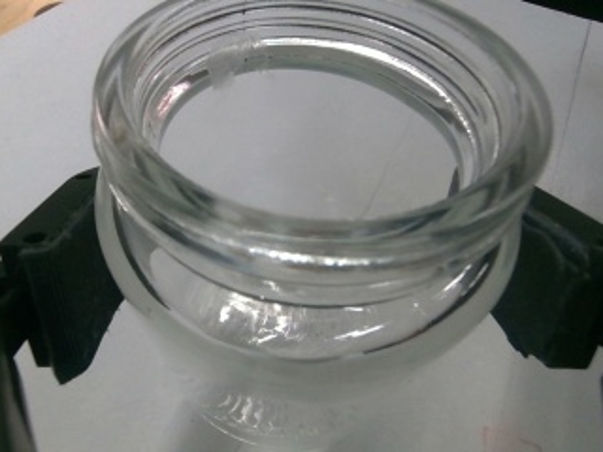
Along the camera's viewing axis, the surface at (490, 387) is 19 centimeters out.
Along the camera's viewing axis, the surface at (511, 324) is 9 centimeters out.
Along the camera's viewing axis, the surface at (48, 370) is 17 centimeters out.
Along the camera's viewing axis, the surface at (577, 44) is 38 centimeters out.
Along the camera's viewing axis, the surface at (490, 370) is 19 centimeters out.
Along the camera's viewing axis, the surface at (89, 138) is 24 centimeters out.
